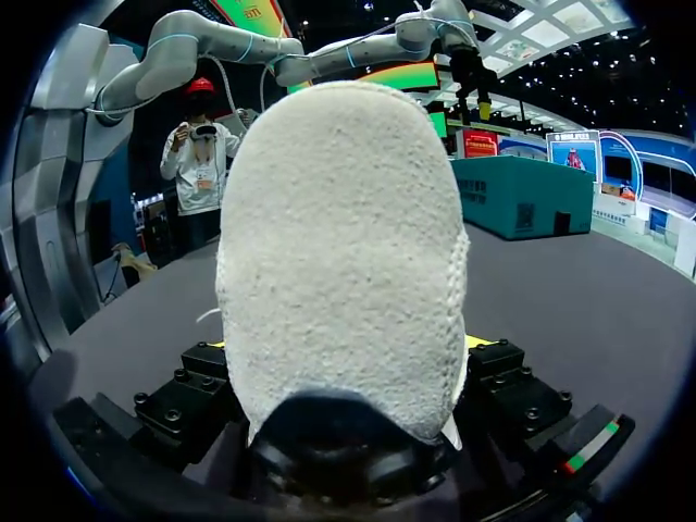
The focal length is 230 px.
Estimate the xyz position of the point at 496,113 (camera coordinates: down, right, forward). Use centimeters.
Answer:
(-387.0, 407.0, 475.9)

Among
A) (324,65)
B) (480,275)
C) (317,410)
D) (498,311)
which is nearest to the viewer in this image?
(317,410)

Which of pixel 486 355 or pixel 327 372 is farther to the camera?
pixel 486 355

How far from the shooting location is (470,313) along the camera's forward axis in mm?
163

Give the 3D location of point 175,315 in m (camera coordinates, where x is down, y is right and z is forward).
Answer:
(0.067, -0.181, 0.178)

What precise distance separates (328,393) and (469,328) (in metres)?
0.141

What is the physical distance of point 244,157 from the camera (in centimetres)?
4.7

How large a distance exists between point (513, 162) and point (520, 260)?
158 mm

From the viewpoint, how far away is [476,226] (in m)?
0.419

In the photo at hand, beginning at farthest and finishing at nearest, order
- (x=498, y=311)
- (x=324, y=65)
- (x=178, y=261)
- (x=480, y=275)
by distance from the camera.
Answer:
(x=324, y=65)
(x=178, y=261)
(x=480, y=275)
(x=498, y=311)

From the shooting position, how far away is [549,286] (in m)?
0.173

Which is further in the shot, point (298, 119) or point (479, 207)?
point (479, 207)

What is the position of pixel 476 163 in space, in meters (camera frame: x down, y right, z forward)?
(-0.172, 0.246, 0.389)

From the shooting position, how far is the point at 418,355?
43 millimetres

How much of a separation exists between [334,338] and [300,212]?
26mm

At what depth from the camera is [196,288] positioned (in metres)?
0.240

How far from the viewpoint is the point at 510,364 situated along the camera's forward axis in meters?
0.061

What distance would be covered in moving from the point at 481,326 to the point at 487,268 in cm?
11.9

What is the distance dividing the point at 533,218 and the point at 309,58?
0.683m

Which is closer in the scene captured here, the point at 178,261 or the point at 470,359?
the point at 470,359

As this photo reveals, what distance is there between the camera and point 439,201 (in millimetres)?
46

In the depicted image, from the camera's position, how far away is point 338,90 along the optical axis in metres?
0.044

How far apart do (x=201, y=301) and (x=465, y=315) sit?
0.848 ft
